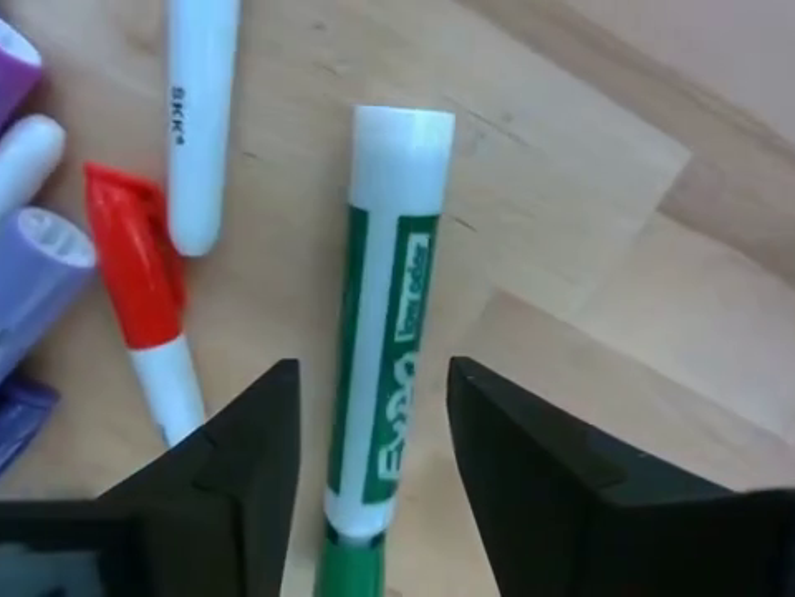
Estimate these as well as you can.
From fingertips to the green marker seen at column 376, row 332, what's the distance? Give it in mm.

18 mm

